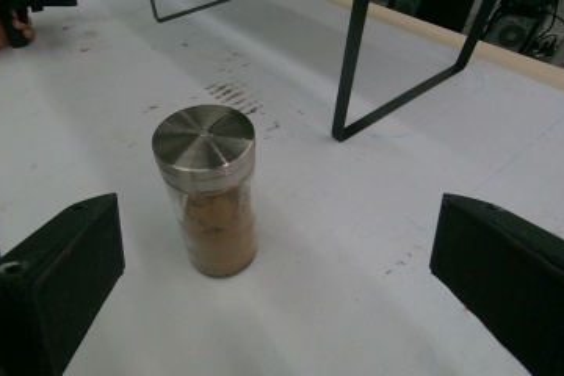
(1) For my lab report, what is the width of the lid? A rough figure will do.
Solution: That'd be about 5 cm.
